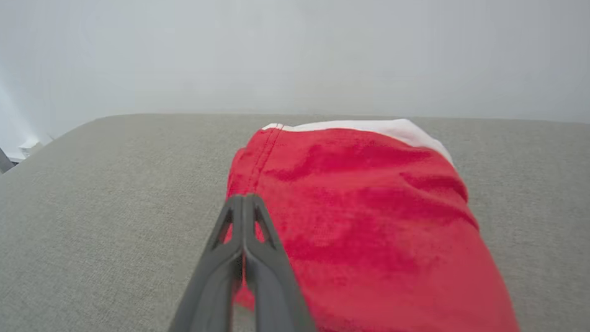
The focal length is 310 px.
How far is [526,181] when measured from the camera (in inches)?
9.88

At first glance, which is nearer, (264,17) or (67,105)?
(264,17)

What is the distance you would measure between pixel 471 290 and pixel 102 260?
268mm

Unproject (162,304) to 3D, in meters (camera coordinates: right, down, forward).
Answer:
(-0.093, 0.098, 0.196)

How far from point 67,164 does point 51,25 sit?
0.457 m

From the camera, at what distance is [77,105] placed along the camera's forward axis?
76.5 cm

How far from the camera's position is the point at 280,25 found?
531 mm

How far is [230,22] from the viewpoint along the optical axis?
21.65 inches

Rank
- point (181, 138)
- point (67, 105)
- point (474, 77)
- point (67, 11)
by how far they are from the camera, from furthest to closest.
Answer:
point (67, 105), point (67, 11), point (474, 77), point (181, 138)

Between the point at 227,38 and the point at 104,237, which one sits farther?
the point at 227,38

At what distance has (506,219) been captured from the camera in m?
0.220

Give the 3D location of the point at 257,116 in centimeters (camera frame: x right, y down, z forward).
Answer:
(-5.7, -7.4, 46.7)

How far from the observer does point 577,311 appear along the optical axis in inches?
6.42

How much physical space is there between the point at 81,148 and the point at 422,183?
0.504 m

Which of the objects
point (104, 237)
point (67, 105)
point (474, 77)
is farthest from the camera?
point (67, 105)

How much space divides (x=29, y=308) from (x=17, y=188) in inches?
10.54

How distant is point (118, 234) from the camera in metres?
0.259

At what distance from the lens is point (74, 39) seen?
65.6 cm

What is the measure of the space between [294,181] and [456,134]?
205 millimetres

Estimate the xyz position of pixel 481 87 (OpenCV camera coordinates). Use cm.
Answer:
(27.6, -11.6, 49.9)

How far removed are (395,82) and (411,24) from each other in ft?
0.278

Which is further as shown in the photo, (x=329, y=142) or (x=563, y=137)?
(x=563, y=137)

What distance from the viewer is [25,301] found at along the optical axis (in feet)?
0.707
